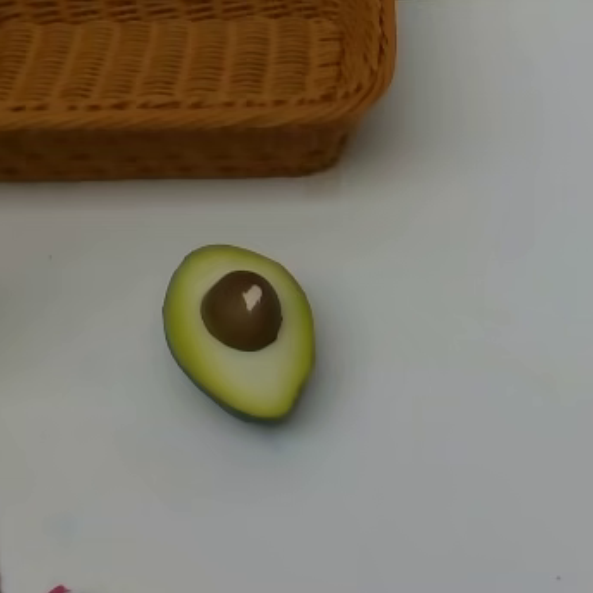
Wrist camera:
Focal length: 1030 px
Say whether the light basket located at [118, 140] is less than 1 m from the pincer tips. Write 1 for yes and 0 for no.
1

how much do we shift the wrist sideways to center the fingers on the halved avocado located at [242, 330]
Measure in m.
Left 0.051 m

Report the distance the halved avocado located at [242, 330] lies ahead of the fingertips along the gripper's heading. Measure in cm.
About 29.9 cm

